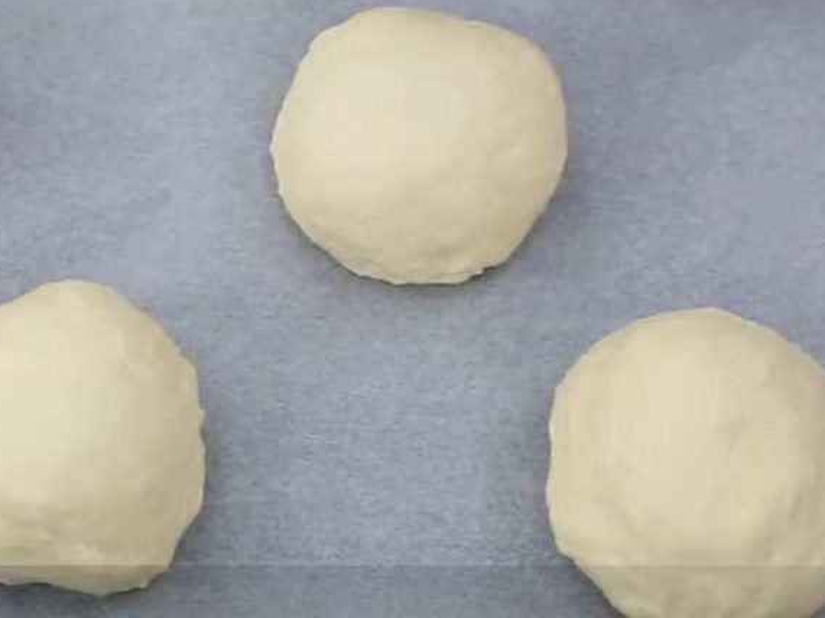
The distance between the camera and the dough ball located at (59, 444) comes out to 52.5 centimeters.
